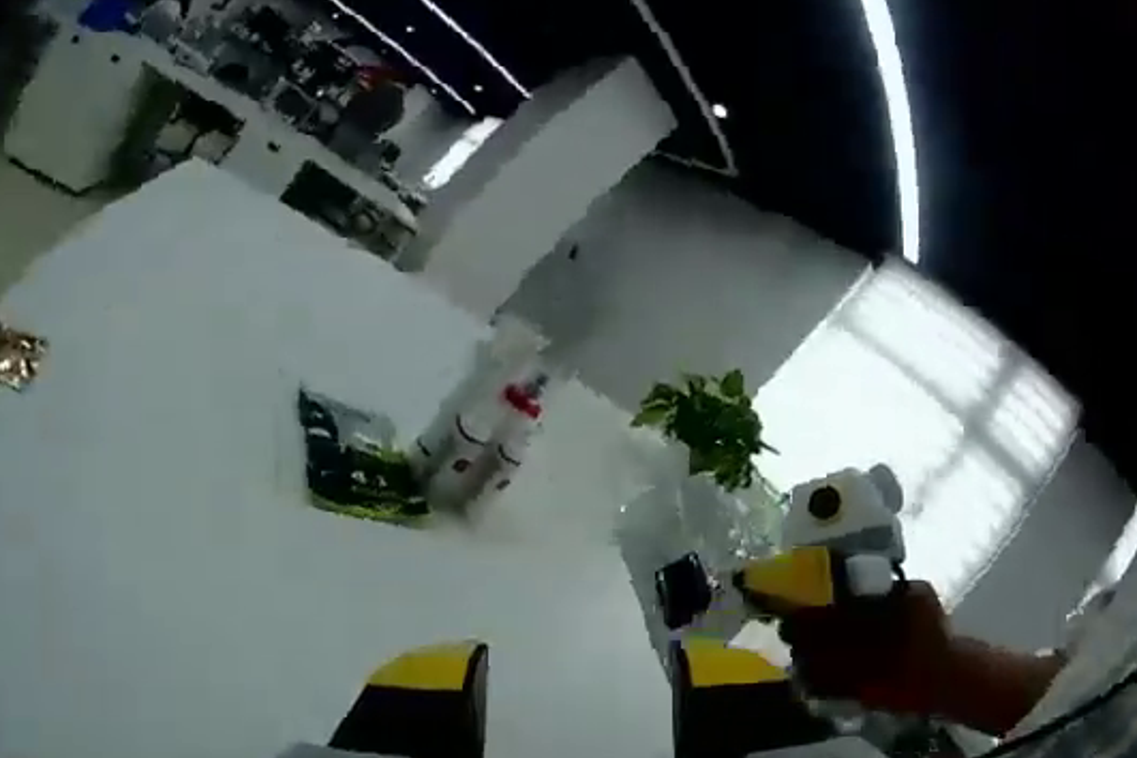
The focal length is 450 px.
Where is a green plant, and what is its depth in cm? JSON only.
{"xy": [707, 414], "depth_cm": 112.3}
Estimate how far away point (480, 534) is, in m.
0.435
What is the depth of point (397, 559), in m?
0.322
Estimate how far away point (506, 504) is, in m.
0.523
